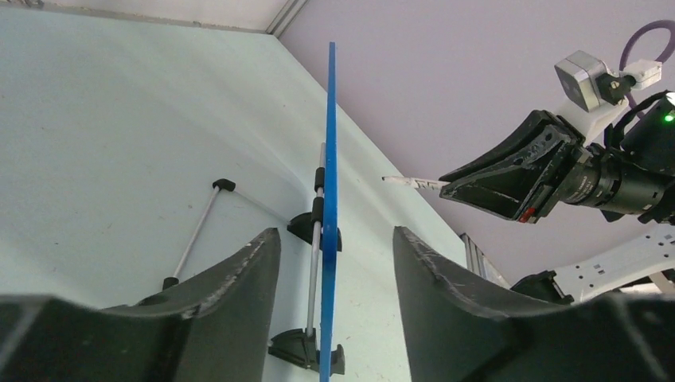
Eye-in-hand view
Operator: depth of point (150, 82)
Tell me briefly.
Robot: From the lens, point (150, 82) is about 15.6 in away.
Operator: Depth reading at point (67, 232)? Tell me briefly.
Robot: Point (67, 232) lies at roughly 9.3 in from the camera.
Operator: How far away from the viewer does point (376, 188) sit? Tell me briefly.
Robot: The range from the camera to point (376, 188) is 27.5 in.
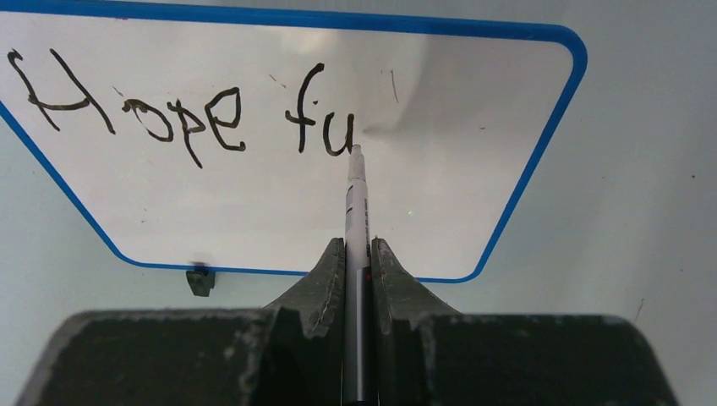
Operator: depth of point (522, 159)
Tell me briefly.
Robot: From the lens, point (522, 159) is about 8.2 in away.
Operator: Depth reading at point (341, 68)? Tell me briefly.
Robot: Point (341, 68) lies at roughly 6.7 in from the camera.
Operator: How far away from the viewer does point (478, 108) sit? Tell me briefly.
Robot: The range from the camera to point (478, 108) is 7.2 in.
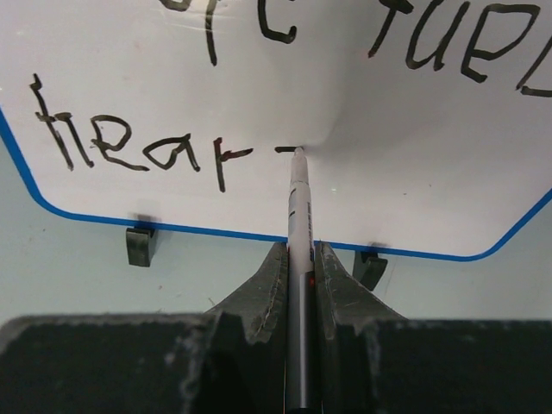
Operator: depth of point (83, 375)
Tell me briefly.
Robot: From the lens, point (83, 375) is about 1.3 in away.
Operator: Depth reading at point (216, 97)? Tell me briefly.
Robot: Point (216, 97) lies at roughly 6.7 in from the camera.
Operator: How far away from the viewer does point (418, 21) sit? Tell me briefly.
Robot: The range from the camera to point (418, 21) is 5.5 in.
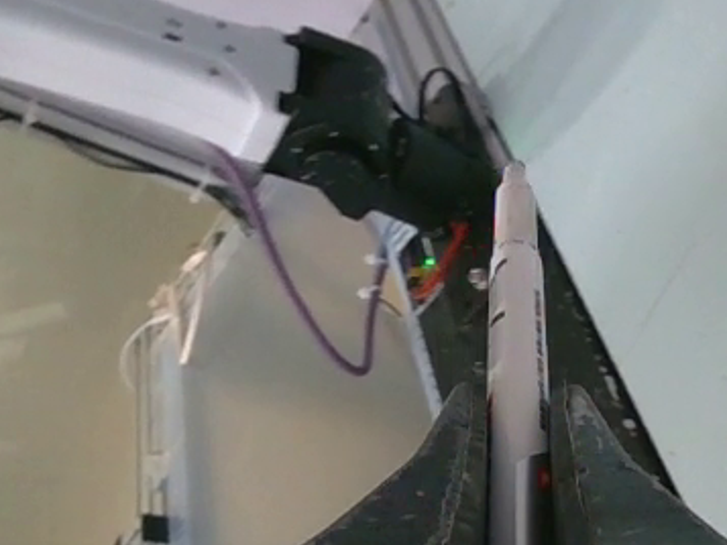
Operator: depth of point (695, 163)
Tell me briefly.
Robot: From the lens, point (695, 163) is about 17.1 in away.
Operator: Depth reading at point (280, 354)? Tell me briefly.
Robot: Point (280, 354) lies at roughly 30.9 in from the camera.
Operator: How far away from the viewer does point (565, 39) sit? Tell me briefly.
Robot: The range from the camera to point (565, 39) is 22.3 in.
